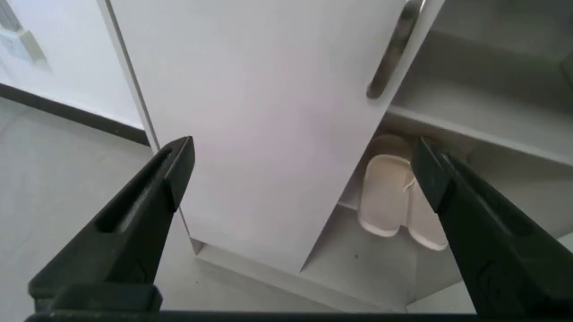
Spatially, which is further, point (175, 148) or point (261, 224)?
point (261, 224)

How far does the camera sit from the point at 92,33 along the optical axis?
2.315 ft

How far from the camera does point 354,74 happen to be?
28.2 cm

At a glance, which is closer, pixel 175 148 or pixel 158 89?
pixel 175 148

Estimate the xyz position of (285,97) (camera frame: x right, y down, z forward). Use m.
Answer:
(0.000, -0.067, 0.320)

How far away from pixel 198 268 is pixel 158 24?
701 millimetres

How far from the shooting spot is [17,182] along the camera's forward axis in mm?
932

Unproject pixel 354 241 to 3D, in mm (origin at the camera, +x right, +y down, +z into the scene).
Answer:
(177, 215, 754)

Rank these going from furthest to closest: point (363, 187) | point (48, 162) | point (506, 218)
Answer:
1. point (48, 162)
2. point (363, 187)
3. point (506, 218)

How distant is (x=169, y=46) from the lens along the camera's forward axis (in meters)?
0.307

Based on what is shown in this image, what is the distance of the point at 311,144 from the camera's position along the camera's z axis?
36.0 centimetres

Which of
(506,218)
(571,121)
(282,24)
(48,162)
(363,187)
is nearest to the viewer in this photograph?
(506,218)

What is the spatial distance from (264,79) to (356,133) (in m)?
0.119

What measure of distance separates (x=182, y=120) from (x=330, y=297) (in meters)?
0.653

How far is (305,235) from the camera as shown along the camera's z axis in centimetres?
52.5

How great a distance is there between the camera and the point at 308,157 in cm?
37.7

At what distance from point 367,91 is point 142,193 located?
245 mm

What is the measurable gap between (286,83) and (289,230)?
0.985 ft

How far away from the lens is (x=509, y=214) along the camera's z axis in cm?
8.5

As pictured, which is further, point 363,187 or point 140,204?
point 363,187

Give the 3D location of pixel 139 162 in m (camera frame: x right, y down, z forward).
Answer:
(-0.496, 0.012, 0.988)

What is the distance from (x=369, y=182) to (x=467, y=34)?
0.315 m

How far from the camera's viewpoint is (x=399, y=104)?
15.39 inches
